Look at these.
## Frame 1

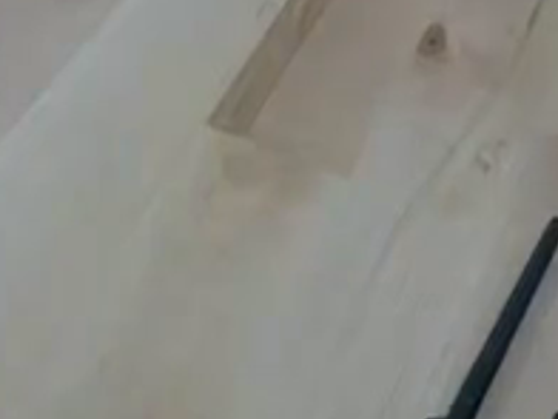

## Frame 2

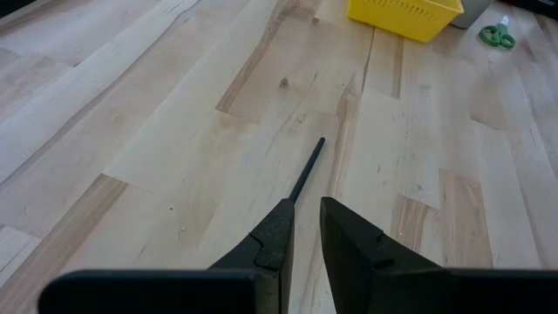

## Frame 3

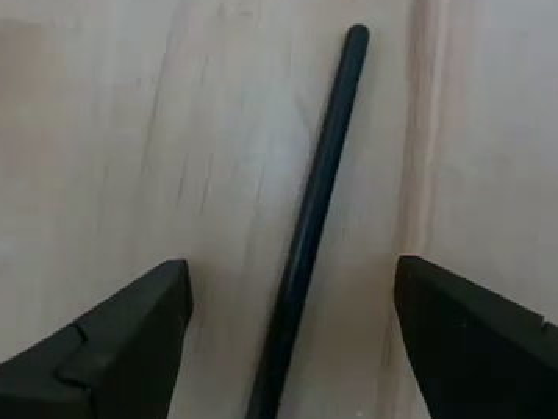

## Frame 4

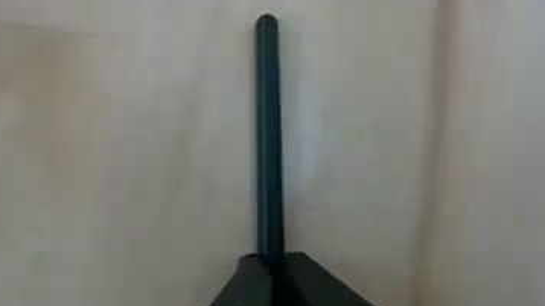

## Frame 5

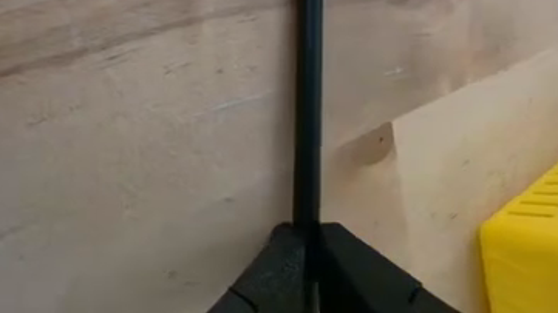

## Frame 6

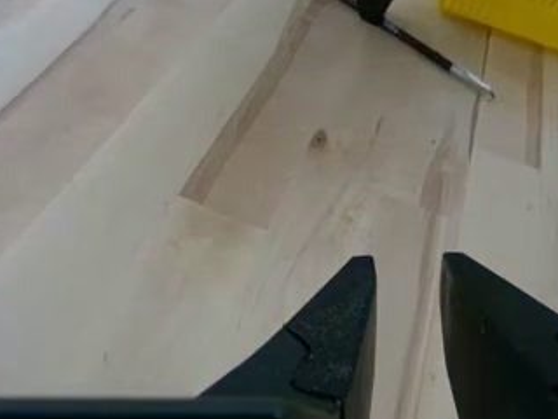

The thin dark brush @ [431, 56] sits 37 cm from the camera.
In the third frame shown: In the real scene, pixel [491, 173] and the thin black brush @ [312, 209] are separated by 4 cm, point to point.
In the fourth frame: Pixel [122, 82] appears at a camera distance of 11 cm.
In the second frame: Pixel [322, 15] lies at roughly 39 cm from the camera.
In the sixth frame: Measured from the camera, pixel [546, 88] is 37 cm away.
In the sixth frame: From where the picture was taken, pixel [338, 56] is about 35 cm away.
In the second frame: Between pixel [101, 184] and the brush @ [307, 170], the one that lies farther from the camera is the brush @ [307, 170].
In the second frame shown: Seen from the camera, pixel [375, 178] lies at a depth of 24 cm.
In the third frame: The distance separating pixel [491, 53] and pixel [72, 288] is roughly 10 cm.
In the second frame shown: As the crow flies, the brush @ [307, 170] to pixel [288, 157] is 2 cm.
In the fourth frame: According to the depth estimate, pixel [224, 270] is 11 cm from the camera.
